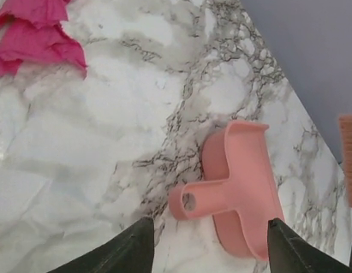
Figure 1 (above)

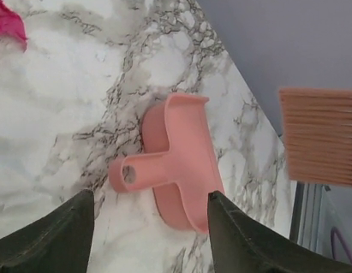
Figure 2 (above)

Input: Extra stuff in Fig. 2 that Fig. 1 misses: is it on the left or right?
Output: right
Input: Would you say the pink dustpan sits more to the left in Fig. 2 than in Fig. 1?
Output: yes
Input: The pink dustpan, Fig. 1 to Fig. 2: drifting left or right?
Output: left
